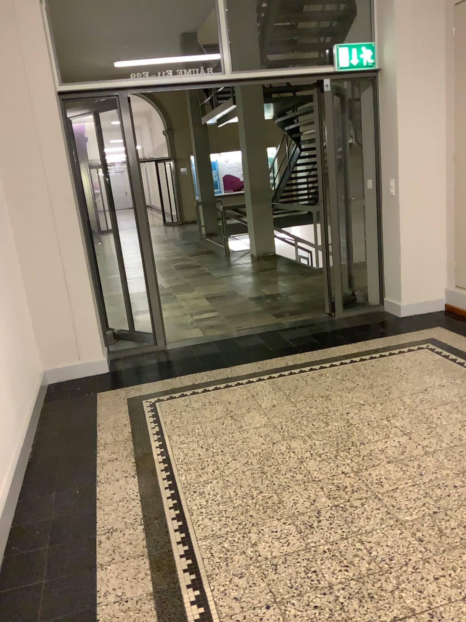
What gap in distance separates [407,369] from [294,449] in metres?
1.26

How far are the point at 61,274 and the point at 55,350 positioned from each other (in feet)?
1.95

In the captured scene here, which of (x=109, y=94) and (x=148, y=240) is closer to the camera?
(x=109, y=94)

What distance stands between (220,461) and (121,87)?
9.60ft

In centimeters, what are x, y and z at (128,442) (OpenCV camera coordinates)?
(-59, 79, 295)

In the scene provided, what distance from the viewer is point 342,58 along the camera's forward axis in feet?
14.6

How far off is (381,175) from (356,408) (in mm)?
2385

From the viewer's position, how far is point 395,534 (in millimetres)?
1997

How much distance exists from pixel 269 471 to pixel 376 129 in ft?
10.8

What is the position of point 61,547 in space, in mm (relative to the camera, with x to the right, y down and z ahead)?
(-706, 1000, 2125)

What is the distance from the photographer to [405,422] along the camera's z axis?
2.81m

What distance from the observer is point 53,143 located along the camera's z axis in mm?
3656

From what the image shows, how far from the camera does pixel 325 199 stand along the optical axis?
4734 mm

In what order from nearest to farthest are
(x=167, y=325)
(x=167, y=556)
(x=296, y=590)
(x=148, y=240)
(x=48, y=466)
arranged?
(x=296, y=590) < (x=167, y=556) < (x=48, y=466) < (x=148, y=240) < (x=167, y=325)

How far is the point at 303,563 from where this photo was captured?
191cm

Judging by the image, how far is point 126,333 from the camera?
4.88 metres

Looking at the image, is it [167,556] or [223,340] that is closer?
[167,556]

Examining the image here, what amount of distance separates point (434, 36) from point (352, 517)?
388 cm

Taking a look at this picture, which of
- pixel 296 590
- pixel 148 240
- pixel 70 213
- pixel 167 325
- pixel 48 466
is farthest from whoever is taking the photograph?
pixel 167 325

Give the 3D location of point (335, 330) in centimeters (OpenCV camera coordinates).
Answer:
(89, 23, 447)

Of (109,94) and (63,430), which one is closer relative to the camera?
(63,430)

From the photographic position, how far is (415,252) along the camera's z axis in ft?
15.2

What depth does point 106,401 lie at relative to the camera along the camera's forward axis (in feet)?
11.7
